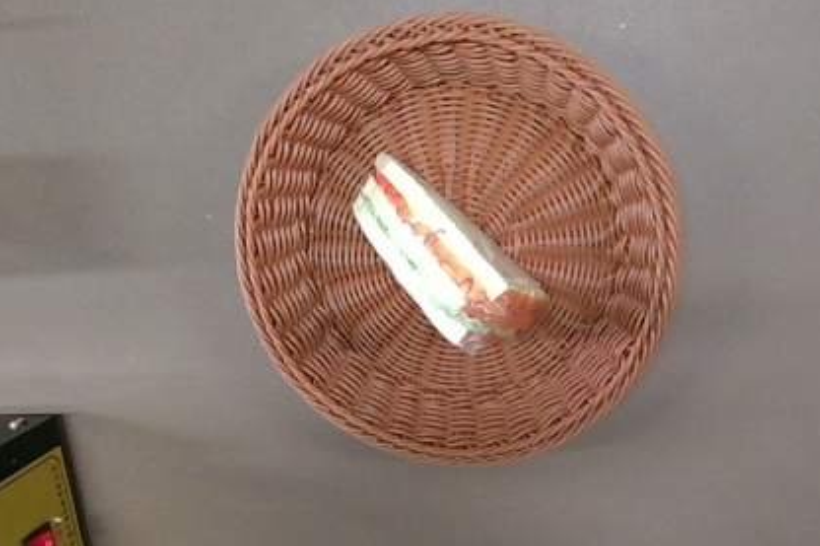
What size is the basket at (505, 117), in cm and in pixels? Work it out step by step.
Physical size ≈ 28.8 cm
Edge pixels: (458, 14), (458, 462)
Size in pixels = 462 - 14 = 448 px
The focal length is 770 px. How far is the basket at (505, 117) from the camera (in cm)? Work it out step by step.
Distance = focal length × physical size / size in pixels = 770 × 28.8 / 448 = 49.5 cm
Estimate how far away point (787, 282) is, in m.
0.55
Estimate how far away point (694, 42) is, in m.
0.51
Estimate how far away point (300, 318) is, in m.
0.54
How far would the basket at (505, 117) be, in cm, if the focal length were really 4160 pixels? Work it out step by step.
Distance = focal length × physical size / size in pixels = 4160 × 28.8 / 448 = 267.4 cm
